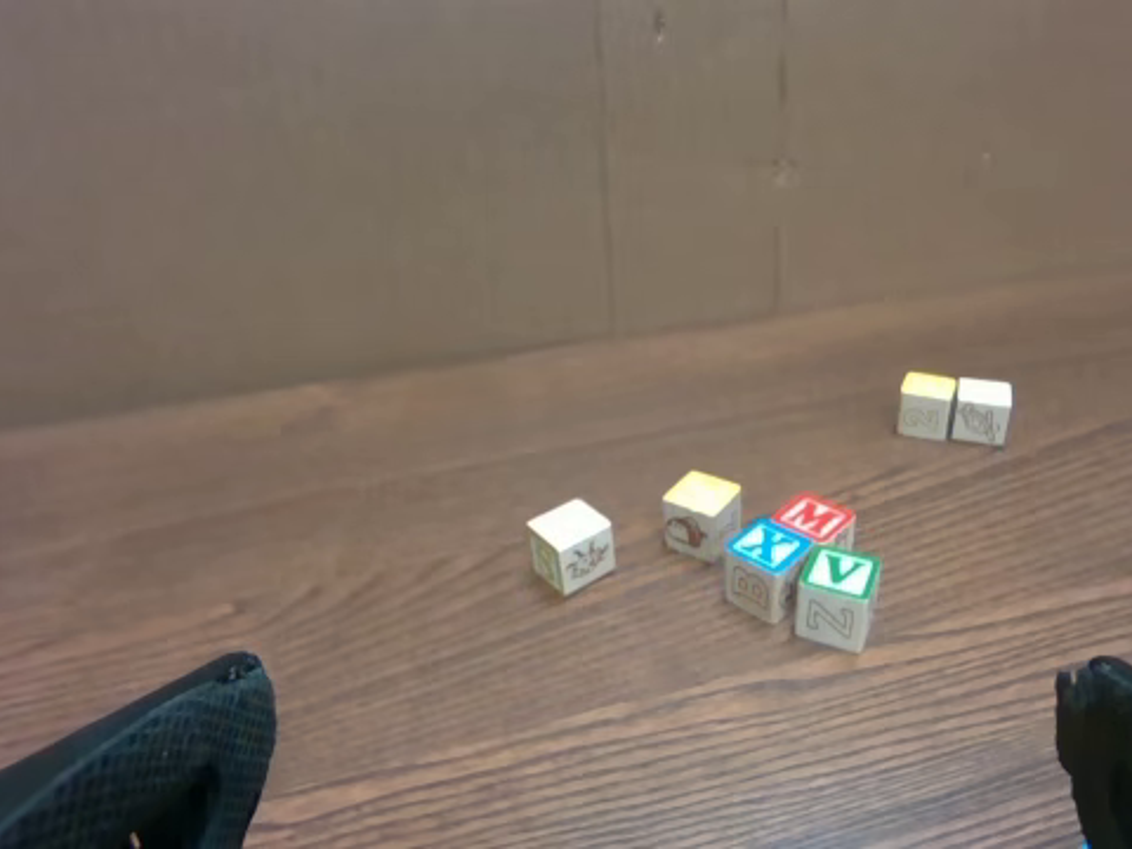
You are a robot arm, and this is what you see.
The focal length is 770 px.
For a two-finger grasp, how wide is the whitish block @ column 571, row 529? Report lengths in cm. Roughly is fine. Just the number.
4
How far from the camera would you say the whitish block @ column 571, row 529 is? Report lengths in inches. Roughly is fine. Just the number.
14
